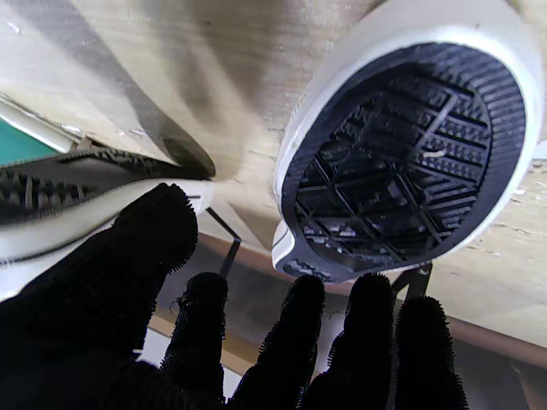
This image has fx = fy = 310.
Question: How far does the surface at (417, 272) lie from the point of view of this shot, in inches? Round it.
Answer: Roughly 12 inches.

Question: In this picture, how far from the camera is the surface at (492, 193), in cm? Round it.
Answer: Roughly 10 centimetres.

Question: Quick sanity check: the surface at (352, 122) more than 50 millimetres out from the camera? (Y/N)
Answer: Y.

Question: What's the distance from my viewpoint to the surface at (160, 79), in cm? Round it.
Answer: Roughly 19 centimetres.

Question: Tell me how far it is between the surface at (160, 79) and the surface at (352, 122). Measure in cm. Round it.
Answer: Roughly 14 centimetres.

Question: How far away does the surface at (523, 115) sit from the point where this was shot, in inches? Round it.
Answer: Roughly 3 inches.

